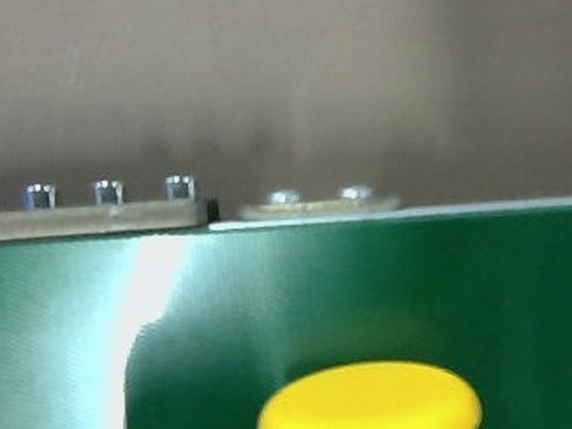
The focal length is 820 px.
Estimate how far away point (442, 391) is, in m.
0.159
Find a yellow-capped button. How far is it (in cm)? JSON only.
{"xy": [370, 415], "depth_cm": 15.1}
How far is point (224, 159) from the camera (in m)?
0.231
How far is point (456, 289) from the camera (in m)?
0.177
